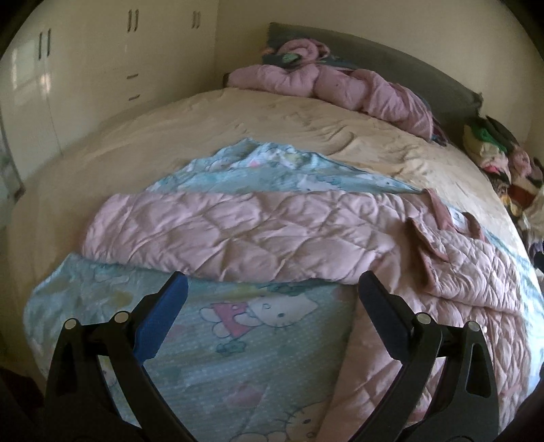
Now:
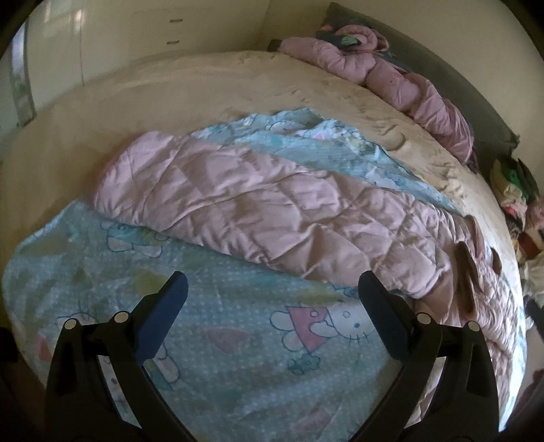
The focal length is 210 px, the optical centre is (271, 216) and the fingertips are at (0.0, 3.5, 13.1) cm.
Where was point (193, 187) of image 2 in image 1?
[141, 230]
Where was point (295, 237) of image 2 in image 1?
[209, 251]
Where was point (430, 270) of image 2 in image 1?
[354, 255]
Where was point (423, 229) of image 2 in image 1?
[354, 218]
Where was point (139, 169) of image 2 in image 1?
[108, 224]
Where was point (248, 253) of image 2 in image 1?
[178, 268]
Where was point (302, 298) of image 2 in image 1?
[227, 297]
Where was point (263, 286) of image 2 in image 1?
[197, 291]
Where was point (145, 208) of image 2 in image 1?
[113, 250]
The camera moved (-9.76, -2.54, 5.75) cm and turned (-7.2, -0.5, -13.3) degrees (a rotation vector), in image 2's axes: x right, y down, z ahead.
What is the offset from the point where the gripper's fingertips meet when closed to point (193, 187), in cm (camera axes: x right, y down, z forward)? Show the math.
Match in image 1: (141, 230)
Lens distortion: too large to triangulate
Estimated depth ≈ 18.9 cm
Right of the camera ≈ -7.5 cm
Down from the camera ≈ -2.7 cm
From the fingertips = (right, down, depth) - fingertips = (-7.5, -2.7, 18.9) - (0.0, 3.5, 13.1) = (-7.5, -6.2, 5.8) cm
Is that point where the fingertips would close? no
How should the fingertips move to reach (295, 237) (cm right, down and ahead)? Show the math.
Match in image 1: (209, 251)
Lens distortion: small
Without the rotation = (209, 251) rotated by (7.2, 0.5, 13.3) degrees = (208, 210)
Parallax in x = 208 - 295 = -87 px
Pixels from centre = 208 - 271 = -63 px
Depth = (focal length · move right - pixels from centre · move ahead) / parallax = (210 · (-9.76) - (-63) · 5.75) / (-87) = (-2049.6 - (-362.25)) / (-87) = -1687.35 / (-87) = 19.4 cm
Right of the camera = (x - centre x) · depth / focal length = (295 - 271) · 19.4 / 210 = 2.2 cm
Down from the camera = (y - centre y) · depth / focal length = (237 - 216) · 19.4 / 210 = 1.9 cm
From the fingertips = (right, down, depth) - fingertips = (2.2, 1.9, 19.4) - (0.0, 3.5, 13.1) = (2.2, -1.6, 6.3) cm
Is that point where the fingertips would close? no
